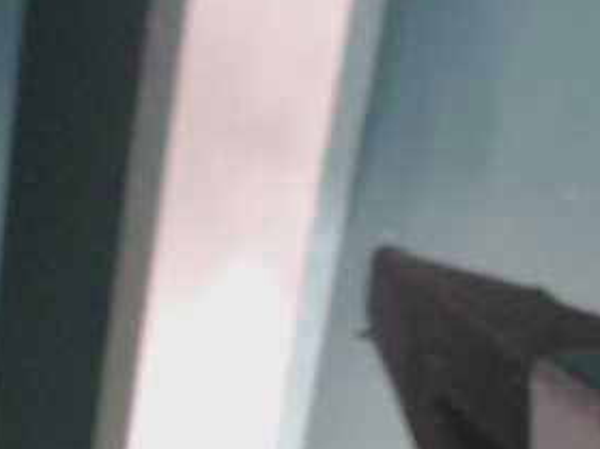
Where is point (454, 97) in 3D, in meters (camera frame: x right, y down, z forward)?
(0.020, -0.016, 0.178)

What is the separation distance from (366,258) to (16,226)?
0.046m

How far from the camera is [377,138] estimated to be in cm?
17.8

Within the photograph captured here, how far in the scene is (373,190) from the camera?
18.0cm

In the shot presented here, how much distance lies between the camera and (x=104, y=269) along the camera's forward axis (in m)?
0.177

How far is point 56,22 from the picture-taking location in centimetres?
16.9

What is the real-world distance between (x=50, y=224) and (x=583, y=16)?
7.2 centimetres

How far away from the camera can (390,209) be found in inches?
7.12

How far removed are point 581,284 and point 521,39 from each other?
0.112 feet

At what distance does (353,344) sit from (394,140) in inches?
1.12

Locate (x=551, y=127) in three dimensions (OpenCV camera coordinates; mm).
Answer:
(32, -12, 180)

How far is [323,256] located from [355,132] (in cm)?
1.7

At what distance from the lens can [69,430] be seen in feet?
0.600

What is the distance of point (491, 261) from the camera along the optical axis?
18.4cm

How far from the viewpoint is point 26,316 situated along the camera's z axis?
0.588 feet

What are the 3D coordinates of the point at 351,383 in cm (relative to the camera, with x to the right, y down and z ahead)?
(0.7, 2.2, 18.8)

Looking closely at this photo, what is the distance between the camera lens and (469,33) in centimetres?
17.5
